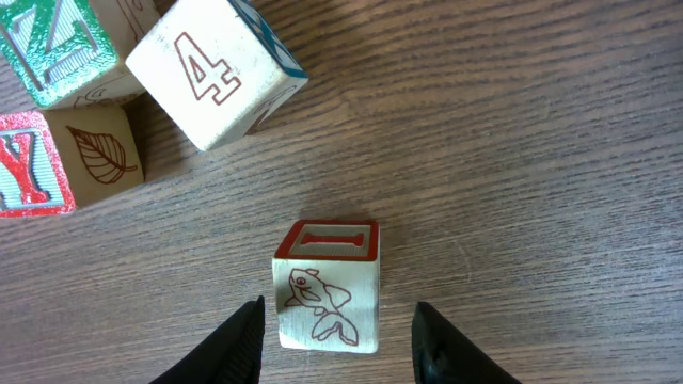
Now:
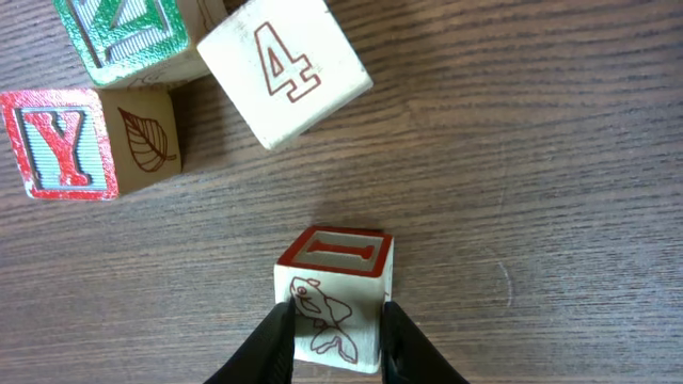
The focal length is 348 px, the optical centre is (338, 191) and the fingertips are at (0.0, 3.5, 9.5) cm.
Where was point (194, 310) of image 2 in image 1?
[175, 312]
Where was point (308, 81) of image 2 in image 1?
[230, 83]
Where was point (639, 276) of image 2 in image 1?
[590, 241]
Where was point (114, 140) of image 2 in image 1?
[65, 156]
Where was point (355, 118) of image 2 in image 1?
[298, 114]
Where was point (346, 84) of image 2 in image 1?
[264, 83]
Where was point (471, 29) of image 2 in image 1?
[395, 16]
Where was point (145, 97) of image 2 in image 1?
[96, 114]
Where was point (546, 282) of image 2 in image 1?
[503, 254]
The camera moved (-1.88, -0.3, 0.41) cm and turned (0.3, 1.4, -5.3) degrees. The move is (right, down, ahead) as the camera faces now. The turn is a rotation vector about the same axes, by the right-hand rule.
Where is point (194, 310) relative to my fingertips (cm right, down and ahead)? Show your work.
Match in image 1: (175, 312)
Lens distortion: small
Without the rotation = (175, 312) rotated by (-0.3, -1.4, 5.3) degrees = (153, 299)
Parallax in x = 153 − 194 = -41 px
Pixels from centre = 153 − 338 = -185 px
Depth = (focal length × move right − pixels from centre × move ahead) / parallax = (348 × (-1.88) − (-185) × 0.41) / (-41) = (-654.24 − (-75.85)) / (-41) = -578.39 / (-41) = 14.1 cm
Right of the camera = (x − centre x) × depth / focal length = (194 − 338) × 14.1 / 348 = -5.8 cm
Down from the camera = (y − centre y) × depth / focal length = (310 − 191) × 14.1 / 348 = 4.8 cm
From the fingertips = (right, down, depth) − fingertips = (-5.8, 4.8, 14.1) − (0.0, 3.5, 9.5) = (-5.8, 1.3, 4.6) cm
Between the fingers? no
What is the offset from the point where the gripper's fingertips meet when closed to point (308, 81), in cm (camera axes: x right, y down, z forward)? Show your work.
Match in image 1: (230, 83)
Lens distortion: small
Without the rotation = (230, 83) rotated by (-0.3, -1.4, 5.3) degrees = (231, 74)
Parallax in x = 231 − 308 = -77 px
Pixels from centre = 231 − 338 = -107 px
Depth = (focal length × move right − pixels from centre × move ahead) / parallax = (348 × (-1.88) − (-107) × 0.41) / (-77) = (-654.24 − (-43.87)) / (-77) = -610.37 / (-77) = 7.9 cm
Right of the camera = (x − centre x) × depth / focal length = (308 − 338) × 7.9 / 348 = -0.7 cm
Down from the camera = (y − centre y) × depth / focal length = (81 − 191) × 7.9 / 348 = -2.5 cm
From the fingertips = (right, down, depth) − fingertips = (-0.7, -2.5, 7.9) − (0.0, 3.5, 9.5) = (-0.7, -6.0, -1.6) cm
Between the fingers? no
